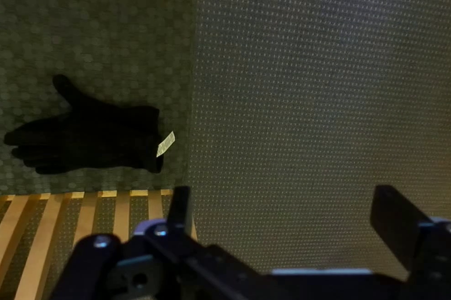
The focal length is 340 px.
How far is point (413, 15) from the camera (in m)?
1.381
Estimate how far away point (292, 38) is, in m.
1.309
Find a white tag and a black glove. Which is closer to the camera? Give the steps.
White tag: pixel (165, 144), depth ≈ 62.7 cm
Black glove: pixel (95, 136), depth ≈ 56.7 cm
Comparison: 56.7 < 62.7
Closer to the camera: black glove
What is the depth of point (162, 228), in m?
0.116
